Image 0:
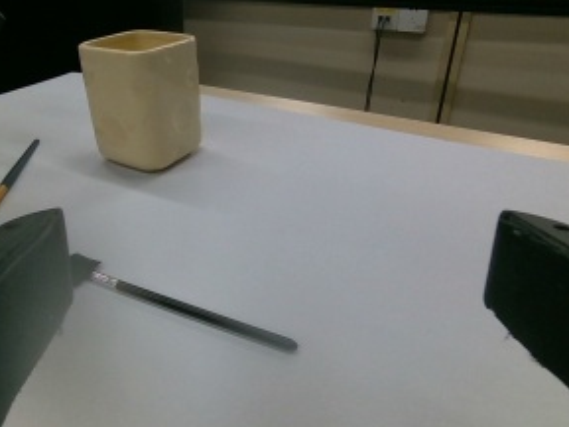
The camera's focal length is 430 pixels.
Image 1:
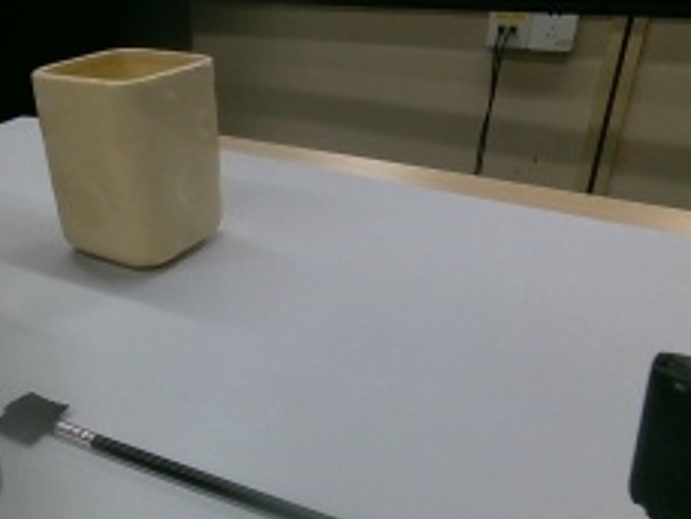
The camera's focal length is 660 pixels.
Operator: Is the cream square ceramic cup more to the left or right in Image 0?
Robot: left
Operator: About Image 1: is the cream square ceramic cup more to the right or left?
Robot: left
